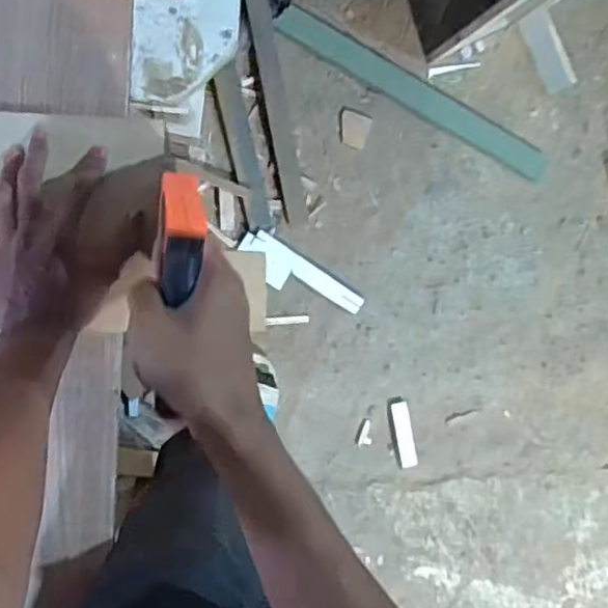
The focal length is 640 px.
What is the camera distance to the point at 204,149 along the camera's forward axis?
1.243 m

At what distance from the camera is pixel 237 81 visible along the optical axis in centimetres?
124.1

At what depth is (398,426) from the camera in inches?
54.01

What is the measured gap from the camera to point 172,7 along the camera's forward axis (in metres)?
0.536

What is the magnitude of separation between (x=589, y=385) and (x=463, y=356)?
0.996 feet

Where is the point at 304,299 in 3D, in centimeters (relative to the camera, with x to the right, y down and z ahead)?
(0.1, -1.0, 132.4)

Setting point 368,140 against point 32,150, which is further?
point 368,140

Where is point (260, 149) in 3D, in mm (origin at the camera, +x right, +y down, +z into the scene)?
(-86, -307, 1275)

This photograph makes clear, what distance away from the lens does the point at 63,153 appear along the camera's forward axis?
1.703 feet

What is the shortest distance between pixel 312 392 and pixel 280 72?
2.136 feet

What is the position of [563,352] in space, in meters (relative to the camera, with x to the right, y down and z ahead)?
(0.575, 0.107, 1.431)

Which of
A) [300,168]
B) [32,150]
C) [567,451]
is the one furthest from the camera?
[567,451]

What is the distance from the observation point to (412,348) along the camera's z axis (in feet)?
4.517

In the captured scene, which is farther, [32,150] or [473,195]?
[473,195]

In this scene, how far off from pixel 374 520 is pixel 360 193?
693mm

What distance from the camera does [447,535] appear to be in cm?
141.6

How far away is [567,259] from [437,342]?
0.338 meters

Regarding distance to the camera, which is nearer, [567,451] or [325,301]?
[325,301]

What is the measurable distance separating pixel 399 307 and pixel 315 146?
1.240 ft

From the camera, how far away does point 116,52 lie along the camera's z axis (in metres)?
0.531

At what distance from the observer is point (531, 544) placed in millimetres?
1448

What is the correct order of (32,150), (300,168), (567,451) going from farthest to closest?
(567,451), (300,168), (32,150)

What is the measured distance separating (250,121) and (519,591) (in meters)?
1.187
